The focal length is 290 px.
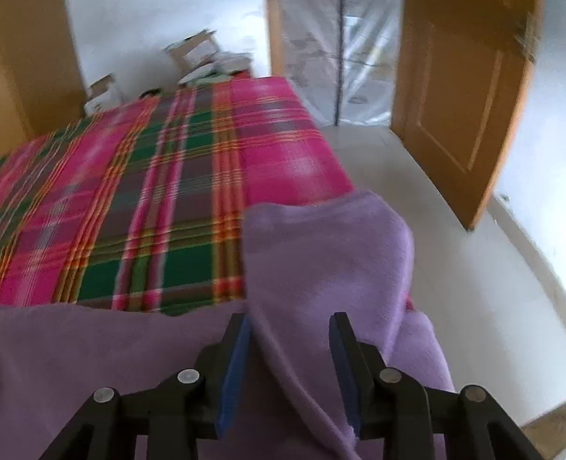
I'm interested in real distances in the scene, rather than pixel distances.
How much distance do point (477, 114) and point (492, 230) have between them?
0.562 metres

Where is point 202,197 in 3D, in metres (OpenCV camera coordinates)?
(-0.073, -0.029, 0.252)

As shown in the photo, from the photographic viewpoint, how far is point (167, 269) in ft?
0.641

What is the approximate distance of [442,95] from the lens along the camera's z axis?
1.171m

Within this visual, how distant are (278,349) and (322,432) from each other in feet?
0.150

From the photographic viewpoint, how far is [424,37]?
3.806 feet

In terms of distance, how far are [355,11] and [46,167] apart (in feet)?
5.706

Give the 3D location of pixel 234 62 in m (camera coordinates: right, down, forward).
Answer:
(-0.204, -0.700, 1.053)

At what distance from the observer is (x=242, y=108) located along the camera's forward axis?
1.325ft

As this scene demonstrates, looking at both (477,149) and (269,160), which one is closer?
(269,160)

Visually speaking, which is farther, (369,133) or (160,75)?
(369,133)

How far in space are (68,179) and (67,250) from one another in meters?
0.159

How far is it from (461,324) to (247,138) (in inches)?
37.25

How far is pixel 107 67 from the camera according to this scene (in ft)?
3.562

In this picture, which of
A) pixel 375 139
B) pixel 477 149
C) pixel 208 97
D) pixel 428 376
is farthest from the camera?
pixel 375 139

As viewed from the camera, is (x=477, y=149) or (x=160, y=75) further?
(x=160, y=75)

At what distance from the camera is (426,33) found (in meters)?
1.125

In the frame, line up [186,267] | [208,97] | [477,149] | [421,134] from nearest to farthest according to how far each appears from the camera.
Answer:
[186,267], [208,97], [477,149], [421,134]

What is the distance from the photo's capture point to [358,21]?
137.1 cm

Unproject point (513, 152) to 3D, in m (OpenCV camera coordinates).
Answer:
(1.039, -0.373, 0.973)

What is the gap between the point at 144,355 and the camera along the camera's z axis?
125 mm

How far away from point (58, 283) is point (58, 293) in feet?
0.042

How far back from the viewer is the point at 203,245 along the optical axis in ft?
0.690
